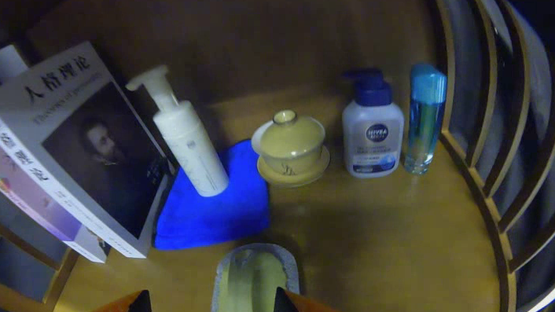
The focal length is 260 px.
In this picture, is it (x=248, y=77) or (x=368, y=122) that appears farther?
(x=248, y=77)

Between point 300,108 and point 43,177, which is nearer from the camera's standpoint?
point 43,177

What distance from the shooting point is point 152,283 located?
8.58 inches

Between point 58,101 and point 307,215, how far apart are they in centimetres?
28.1

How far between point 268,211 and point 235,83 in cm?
17.9

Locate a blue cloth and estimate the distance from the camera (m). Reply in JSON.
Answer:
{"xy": [218, 203], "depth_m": 0.277}

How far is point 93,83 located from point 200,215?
8.33 inches

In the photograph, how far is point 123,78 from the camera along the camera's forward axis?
28.6 cm

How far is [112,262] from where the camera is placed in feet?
0.800

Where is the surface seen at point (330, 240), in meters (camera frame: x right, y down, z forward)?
(0.055, 0.091, 0.235)

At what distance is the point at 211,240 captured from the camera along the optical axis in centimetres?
25.1

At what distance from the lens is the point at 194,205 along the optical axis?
279 mm

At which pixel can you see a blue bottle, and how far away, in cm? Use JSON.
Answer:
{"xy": [424, 117], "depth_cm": 22.5}

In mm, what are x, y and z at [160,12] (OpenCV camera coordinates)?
(-116, -197, 232)

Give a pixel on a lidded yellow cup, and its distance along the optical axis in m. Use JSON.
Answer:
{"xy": [290, 148], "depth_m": 0.265}

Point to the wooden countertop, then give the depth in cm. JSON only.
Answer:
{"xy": [383, 255], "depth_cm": 21.2}

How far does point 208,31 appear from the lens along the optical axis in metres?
0.256

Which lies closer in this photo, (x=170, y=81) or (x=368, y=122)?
(x=368, y=122)

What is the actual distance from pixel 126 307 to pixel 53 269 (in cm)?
26.5

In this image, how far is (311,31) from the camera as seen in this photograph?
0.255 meters

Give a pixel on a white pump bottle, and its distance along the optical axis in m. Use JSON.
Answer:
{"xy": [187, 137], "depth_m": 0.244}

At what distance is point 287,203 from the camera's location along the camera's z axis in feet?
0.920

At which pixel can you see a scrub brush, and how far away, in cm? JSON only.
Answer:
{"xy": [249, 305], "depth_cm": 14.7}
